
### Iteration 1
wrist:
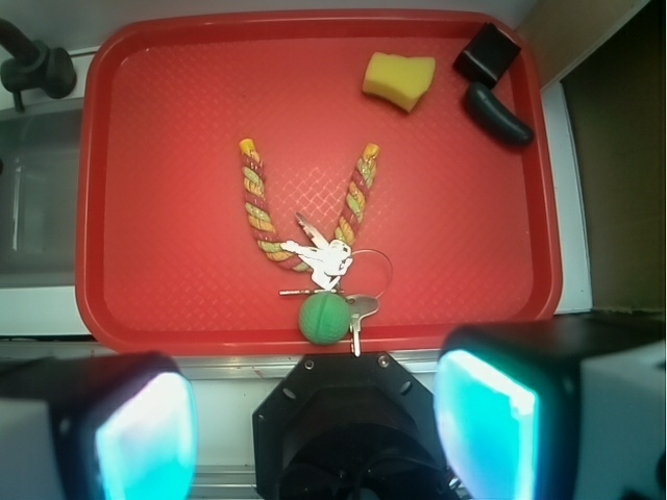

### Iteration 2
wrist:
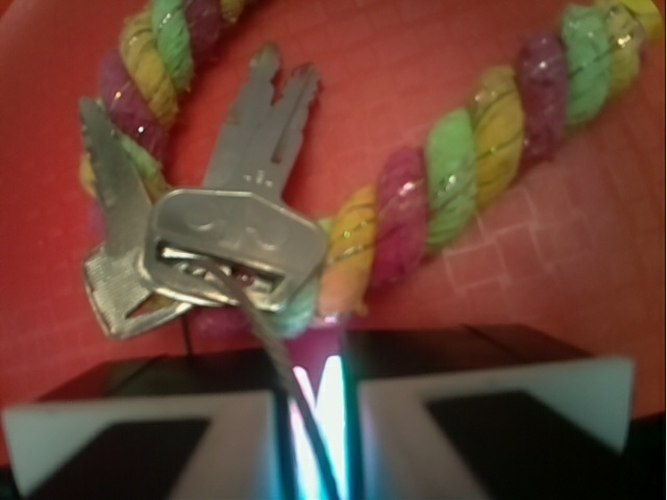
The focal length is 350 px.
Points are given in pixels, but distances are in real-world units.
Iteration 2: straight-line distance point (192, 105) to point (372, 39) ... 3.9 cm.
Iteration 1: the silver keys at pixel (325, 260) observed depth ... 27.5 cm.
